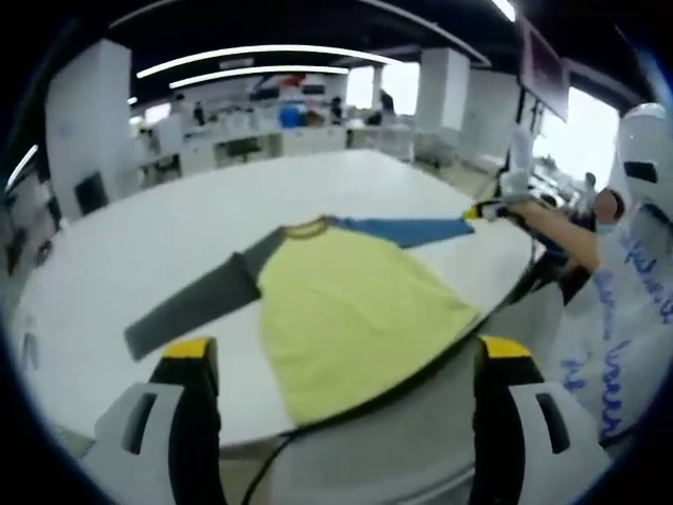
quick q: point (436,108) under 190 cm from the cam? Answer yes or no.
No.
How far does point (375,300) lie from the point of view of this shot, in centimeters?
40 cm.
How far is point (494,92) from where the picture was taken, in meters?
3.04 m.
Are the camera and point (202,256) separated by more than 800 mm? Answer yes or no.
No.
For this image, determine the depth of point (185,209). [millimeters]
641 mm.
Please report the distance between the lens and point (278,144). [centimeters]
241 cm.
